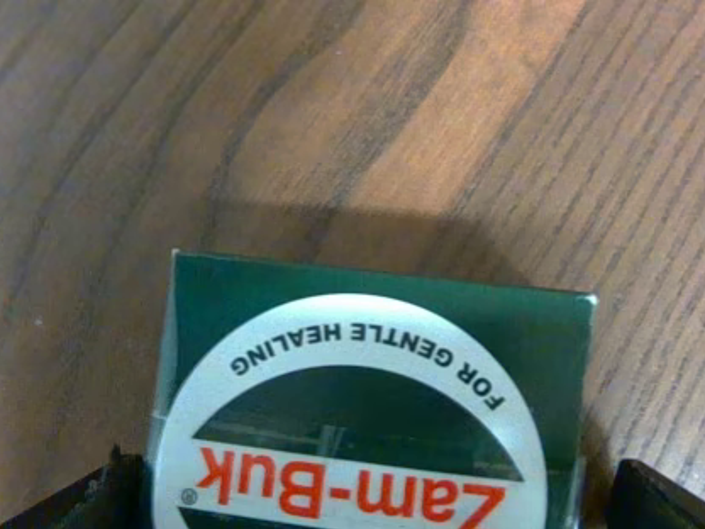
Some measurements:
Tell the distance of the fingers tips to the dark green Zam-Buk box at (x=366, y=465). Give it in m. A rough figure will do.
0.02 m
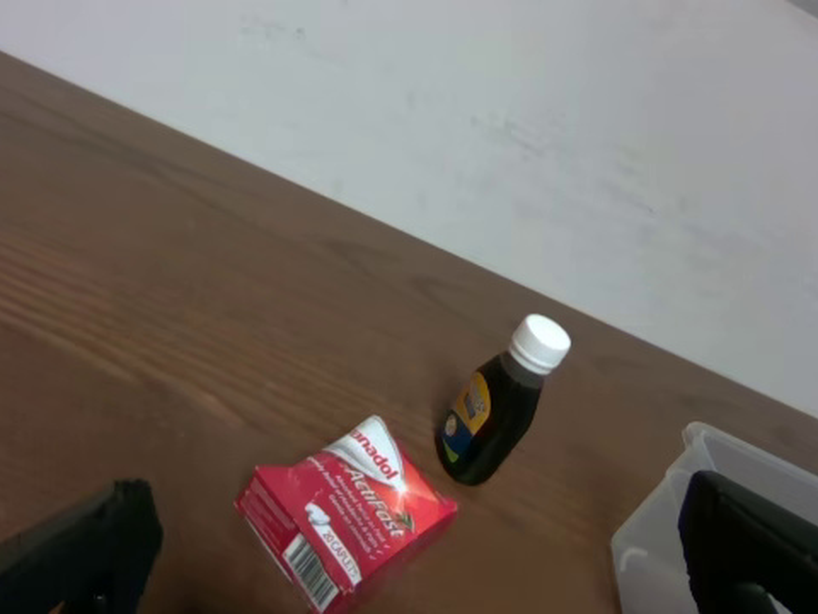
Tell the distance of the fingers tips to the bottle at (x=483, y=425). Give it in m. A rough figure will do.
0.24 m
